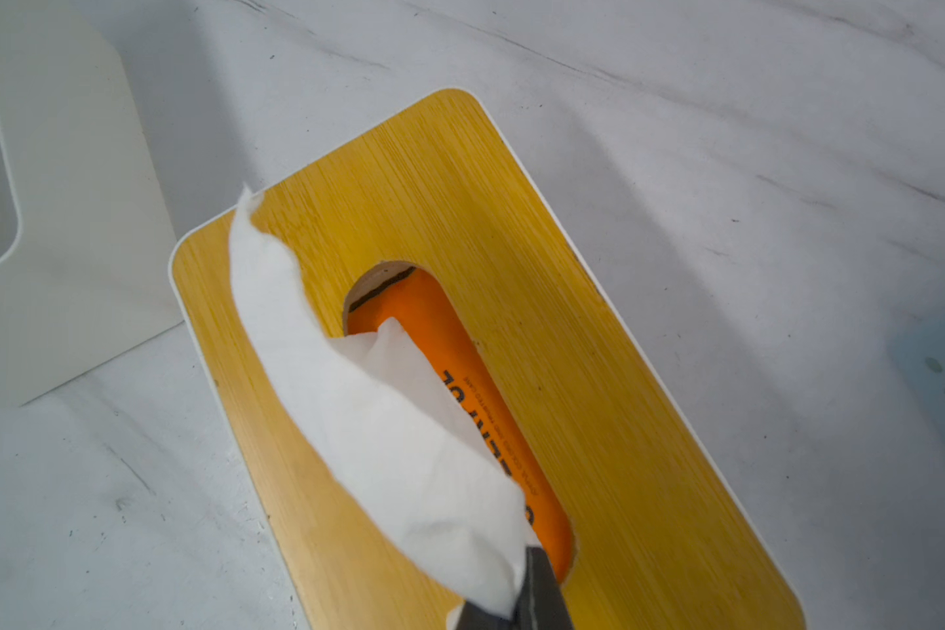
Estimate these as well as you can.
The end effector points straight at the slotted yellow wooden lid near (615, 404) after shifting three centimetres right and zero centimetres up.
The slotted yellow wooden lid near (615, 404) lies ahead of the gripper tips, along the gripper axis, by five centimetres.
